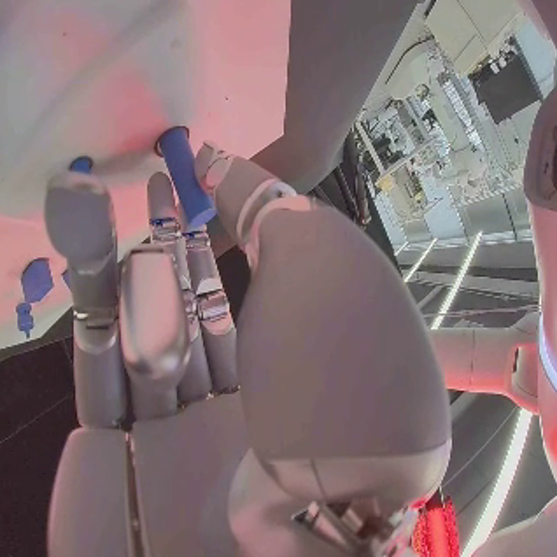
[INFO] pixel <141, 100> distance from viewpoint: 0.079m.
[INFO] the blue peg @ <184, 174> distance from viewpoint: 0.107m.
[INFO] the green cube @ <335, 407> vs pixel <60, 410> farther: Green cube not visible.
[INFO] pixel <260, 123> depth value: 0.168m.
